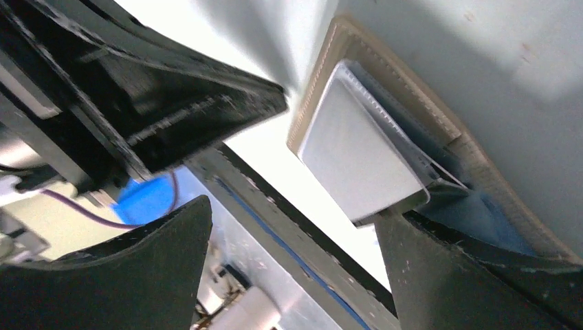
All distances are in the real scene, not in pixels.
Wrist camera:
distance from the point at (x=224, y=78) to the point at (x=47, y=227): 873 millimeters
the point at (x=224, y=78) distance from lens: 141 millimeters
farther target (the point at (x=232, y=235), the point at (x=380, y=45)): the point at (x=232, y=235)
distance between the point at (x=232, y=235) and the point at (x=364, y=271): 286 millimeters
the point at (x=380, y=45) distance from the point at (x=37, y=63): 129 millimeters
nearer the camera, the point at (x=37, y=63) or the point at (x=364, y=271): the point at (x=37, y=63)
